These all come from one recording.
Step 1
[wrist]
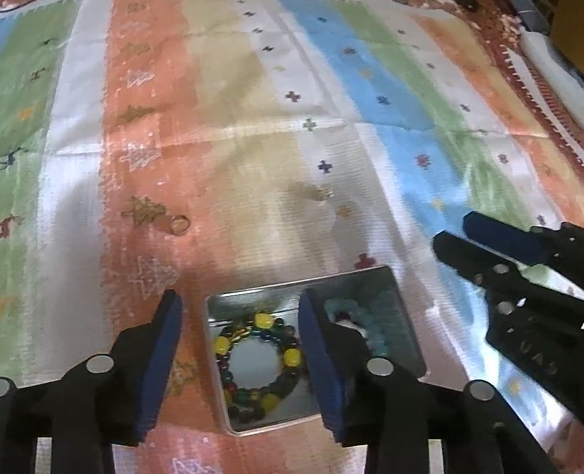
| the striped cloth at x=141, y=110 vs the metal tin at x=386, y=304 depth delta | 4 inches |
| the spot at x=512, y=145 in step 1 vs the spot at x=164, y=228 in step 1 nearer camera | the spot at x=164, y=228 in step 1 |
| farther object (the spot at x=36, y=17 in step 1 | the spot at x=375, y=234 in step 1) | the spot at x=36, y=17 in step 1 |
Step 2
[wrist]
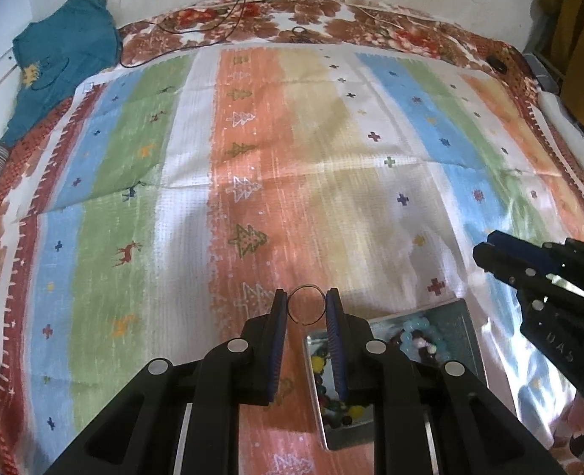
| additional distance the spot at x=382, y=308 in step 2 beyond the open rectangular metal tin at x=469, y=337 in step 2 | 3 inches |
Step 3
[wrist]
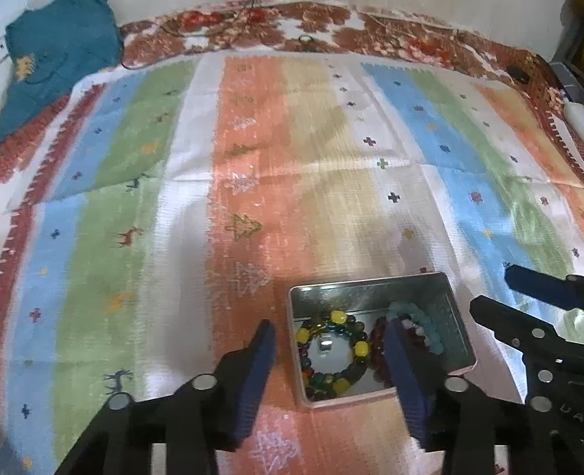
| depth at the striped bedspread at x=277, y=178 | 15 inches |
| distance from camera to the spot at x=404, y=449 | 8 inches |
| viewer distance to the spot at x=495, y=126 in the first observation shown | 21 inches |
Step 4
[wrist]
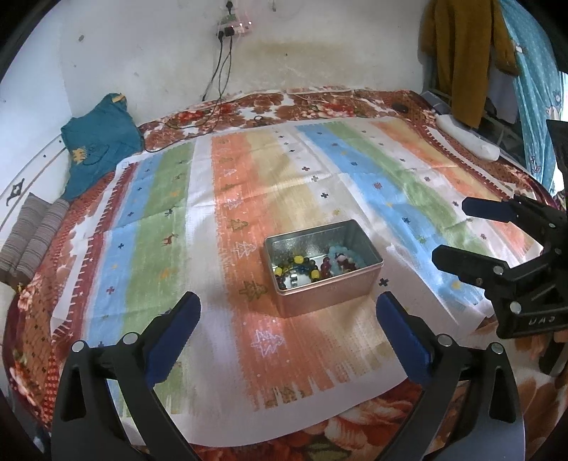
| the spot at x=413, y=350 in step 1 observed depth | 9 inches |
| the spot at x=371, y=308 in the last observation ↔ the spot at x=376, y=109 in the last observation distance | 40 inches |
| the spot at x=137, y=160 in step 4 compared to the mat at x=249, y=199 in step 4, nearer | the mat at x=249, y=199 in step 4 |
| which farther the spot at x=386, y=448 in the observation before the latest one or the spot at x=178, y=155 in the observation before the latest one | the spot at x=178, y=155 in the observation before the latest one |
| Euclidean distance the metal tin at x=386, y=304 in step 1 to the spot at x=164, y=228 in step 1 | 8 inches |
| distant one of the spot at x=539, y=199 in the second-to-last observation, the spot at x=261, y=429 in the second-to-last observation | the spot at x=539, y=199 in the second-to-last observation |
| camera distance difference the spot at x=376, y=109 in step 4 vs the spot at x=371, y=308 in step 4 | 24 inches |
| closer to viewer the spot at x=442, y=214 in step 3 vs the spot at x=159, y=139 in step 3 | the spot at x=442, y=214 in step 3 |
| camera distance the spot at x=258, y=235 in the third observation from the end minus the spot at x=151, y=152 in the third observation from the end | -2 inches |
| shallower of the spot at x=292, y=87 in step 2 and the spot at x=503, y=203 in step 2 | the spot at x=503, y=203 in step 2 |
